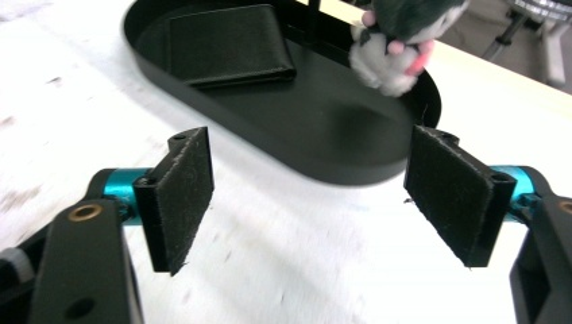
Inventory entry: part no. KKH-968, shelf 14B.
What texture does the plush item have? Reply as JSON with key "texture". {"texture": "fuzzy"}
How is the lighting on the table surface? The table surface is very brightly lit and looks washed out.
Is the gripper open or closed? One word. Open
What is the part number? The part number is KKH-968.
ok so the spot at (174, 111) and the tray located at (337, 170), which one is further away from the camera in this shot That's the spot at (174, 111).
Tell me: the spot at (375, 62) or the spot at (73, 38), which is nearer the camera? Pretty sure it's the spot at (375, 62).
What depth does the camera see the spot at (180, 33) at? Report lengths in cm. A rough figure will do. The depth is 28 centimetres.
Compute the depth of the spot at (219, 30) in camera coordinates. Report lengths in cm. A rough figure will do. The depth is 28 centimetres.
